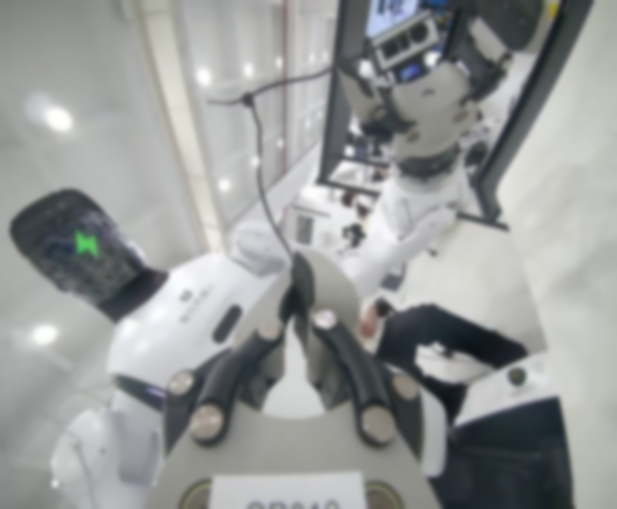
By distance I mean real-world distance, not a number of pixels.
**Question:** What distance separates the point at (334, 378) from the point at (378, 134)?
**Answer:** ~204 millimetres.

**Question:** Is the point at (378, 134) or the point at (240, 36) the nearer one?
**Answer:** The point at (378, 134).

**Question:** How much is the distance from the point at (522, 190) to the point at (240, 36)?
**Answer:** ~4083 millimetres.

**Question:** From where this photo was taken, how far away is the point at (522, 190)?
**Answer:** ~353 millimetres.

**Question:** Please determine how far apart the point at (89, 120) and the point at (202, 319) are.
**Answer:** ~2588 millimetres.

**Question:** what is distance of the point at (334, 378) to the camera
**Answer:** ~79 millimetres.

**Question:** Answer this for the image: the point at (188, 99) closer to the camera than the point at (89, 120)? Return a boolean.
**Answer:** False

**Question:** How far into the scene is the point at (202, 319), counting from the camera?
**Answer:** ~346 millimetres.

